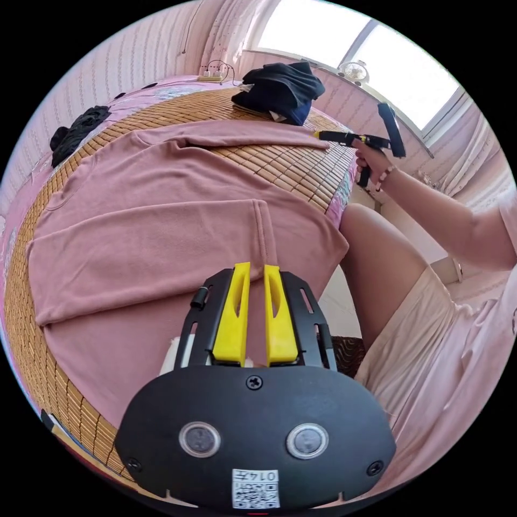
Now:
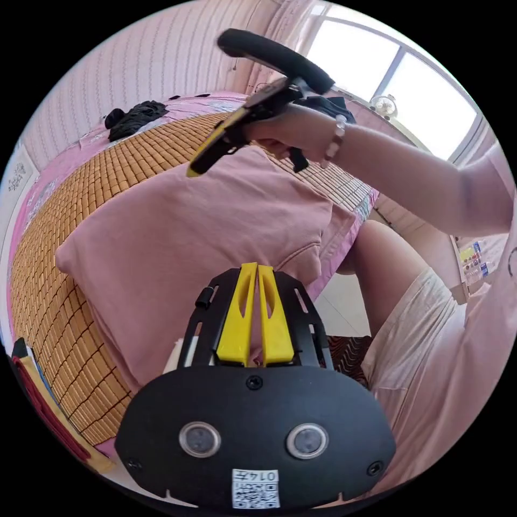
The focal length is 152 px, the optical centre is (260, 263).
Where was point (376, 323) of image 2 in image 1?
[369, 333]
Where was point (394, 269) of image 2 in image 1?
[389, 272]
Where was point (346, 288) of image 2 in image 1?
hidden
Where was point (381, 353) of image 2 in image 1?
[374, 371]
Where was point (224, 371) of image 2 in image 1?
on the gripper
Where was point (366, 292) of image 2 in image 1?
[356, 296]
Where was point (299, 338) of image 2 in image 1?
on the gripper
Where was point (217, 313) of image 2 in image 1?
on the gripper
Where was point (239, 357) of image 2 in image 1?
on the gripper
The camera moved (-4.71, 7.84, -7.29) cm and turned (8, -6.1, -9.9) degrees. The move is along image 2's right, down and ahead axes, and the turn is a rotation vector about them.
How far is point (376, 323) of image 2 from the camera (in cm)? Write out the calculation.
In image 1: (369, 333)
Lens distortion: too large to triangulate
Depth by eye: about 27.4 cm
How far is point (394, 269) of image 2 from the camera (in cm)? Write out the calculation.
In image 1: (389, 272)
Lens distortion: too large to triangulate
Depth by eye: about 26.5 cm
